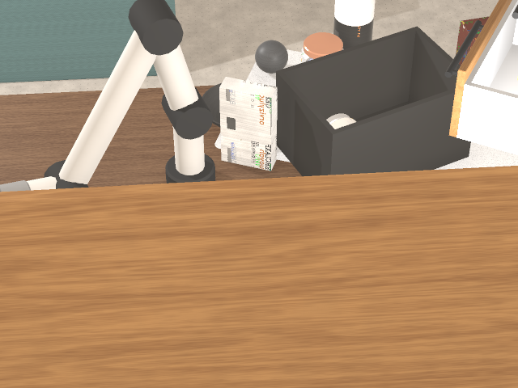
### Where along the depth axis is the ball at 271,56, counting from the camera? Report lengths in meters. Round it.
2.3 m

### Give me the direct distance from the ball at 271,56 to the spot at 401,138. Report lengths in meters. Round it.
0.4 m

### From the camera's point of view, is the box at 248,123 more than 4 m away? Answer yes or no.
no

### Give me the direct distance from the spot at 61,354 to the spot at 375,159. Report lengths in meters. Round it.
0.7 m

### What's the depth to the spot at 61,354? Report lengths in meters. Round it.
1.7 m

